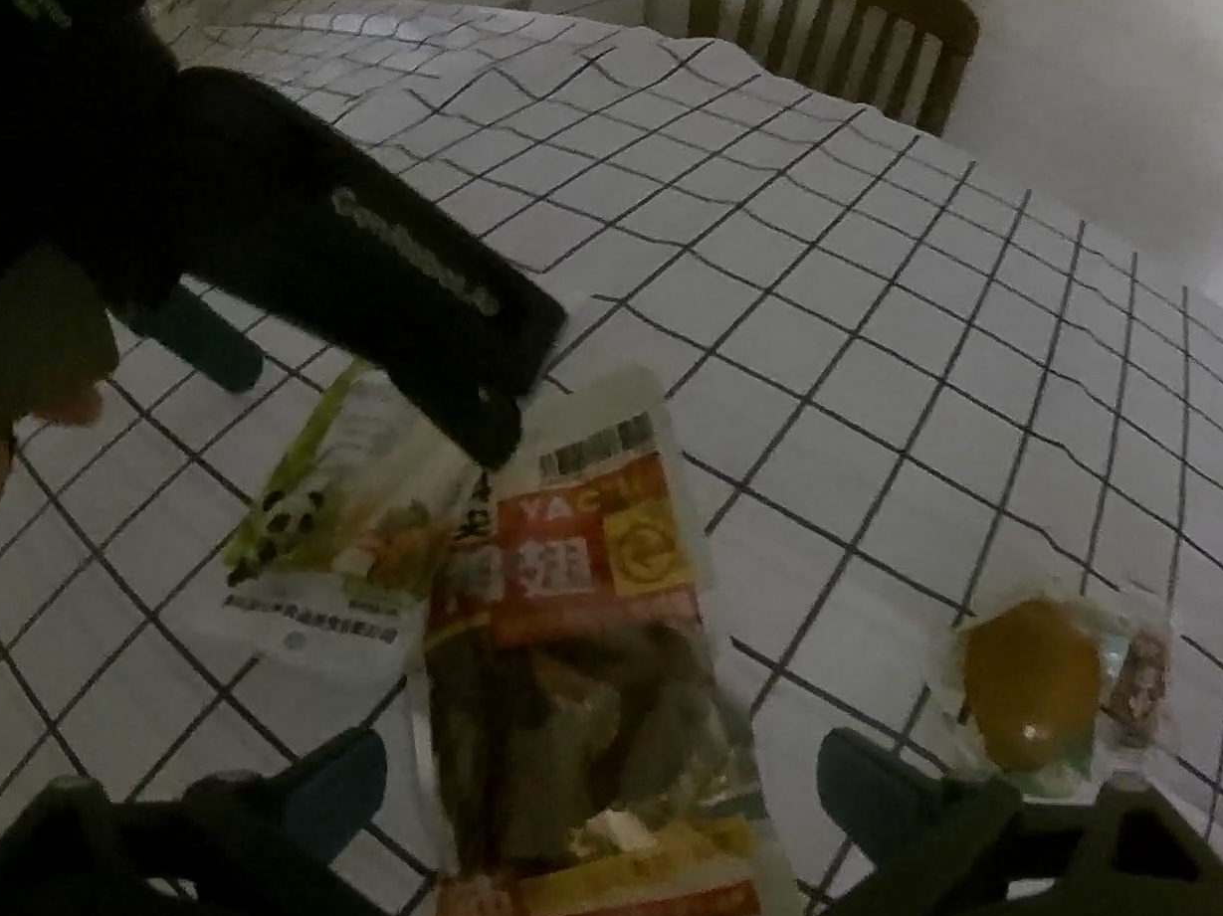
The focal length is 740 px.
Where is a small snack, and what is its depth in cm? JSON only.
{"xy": [585, 759], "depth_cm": 16.4}
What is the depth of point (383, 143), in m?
0.336
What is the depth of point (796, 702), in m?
0.187
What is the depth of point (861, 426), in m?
0.239
